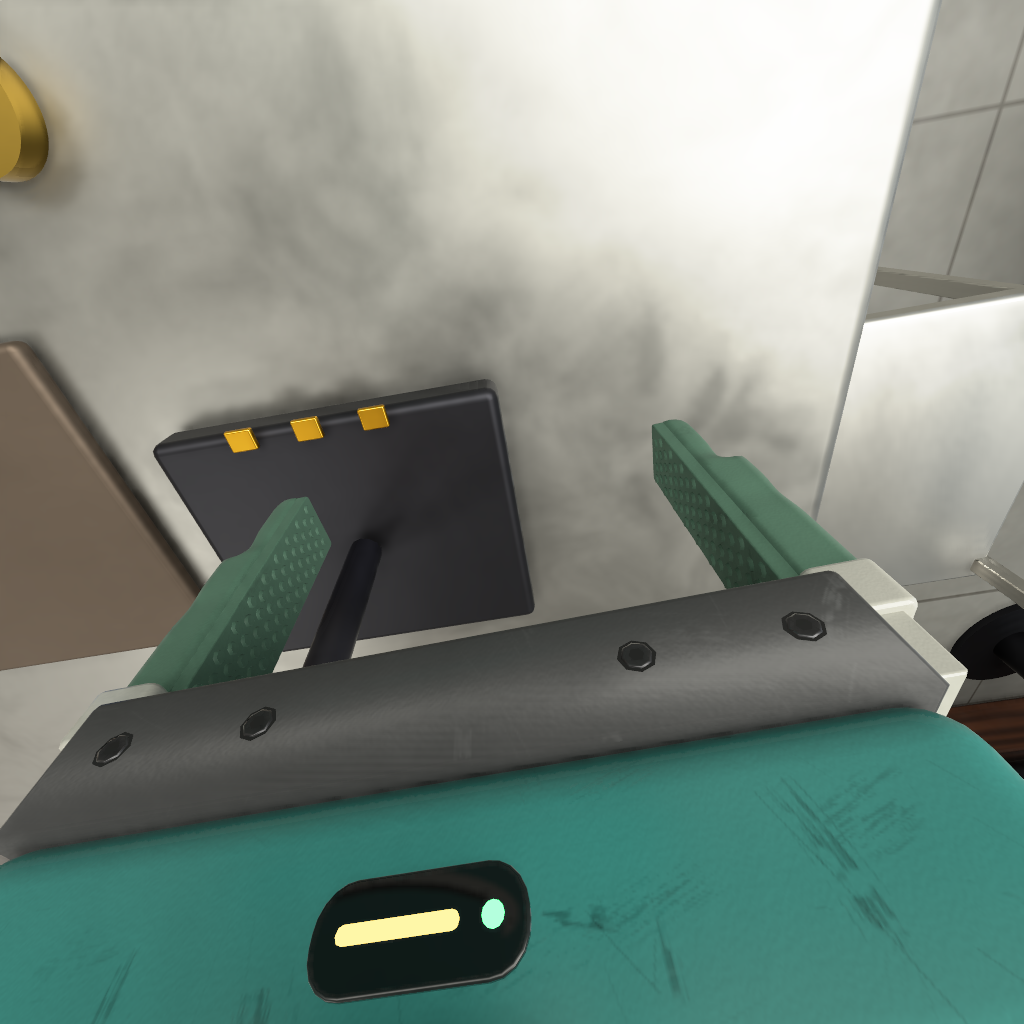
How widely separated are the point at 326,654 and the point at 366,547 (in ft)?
0.217

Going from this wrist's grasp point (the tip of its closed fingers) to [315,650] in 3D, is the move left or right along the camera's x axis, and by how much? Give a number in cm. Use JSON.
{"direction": "left", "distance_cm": 6.4}

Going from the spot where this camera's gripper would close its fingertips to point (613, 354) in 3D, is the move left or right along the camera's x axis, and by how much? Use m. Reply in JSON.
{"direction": "right", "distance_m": 0.057}

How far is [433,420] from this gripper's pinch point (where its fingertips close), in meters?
0.069

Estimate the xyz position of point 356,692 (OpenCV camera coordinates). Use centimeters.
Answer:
(-2.1, 2.4, 6.3)

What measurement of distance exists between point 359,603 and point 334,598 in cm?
1.1

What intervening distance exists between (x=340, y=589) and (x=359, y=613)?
0.048 ft

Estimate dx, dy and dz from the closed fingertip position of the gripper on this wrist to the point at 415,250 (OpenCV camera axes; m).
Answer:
(-0.030, -0.099, 0.039)

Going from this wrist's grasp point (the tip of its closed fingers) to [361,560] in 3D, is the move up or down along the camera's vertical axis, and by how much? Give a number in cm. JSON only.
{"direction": "down", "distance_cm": 3.1}

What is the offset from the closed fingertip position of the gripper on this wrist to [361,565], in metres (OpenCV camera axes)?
(-0.061, 0.033, 0.065)

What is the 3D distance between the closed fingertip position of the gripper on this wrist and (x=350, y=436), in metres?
0.089

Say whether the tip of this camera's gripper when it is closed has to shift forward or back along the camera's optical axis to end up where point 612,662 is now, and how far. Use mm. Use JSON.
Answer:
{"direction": "back", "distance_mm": 94}

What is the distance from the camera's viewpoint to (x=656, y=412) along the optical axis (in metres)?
0.235

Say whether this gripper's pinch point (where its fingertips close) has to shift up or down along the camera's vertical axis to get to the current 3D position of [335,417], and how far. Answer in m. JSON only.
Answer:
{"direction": "up", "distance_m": 0.034}

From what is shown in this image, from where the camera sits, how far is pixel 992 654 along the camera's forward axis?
1.546m

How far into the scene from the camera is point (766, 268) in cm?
20.2

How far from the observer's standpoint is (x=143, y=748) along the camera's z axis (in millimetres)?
62

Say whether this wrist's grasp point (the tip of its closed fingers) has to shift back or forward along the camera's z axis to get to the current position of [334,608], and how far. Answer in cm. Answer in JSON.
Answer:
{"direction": "forward", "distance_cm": 4.0}

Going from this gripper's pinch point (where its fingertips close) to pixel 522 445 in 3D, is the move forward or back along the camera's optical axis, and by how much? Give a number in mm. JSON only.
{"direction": "forward", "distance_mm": 88}

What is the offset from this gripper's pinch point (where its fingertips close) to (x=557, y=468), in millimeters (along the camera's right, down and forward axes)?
(34, -15, 96)
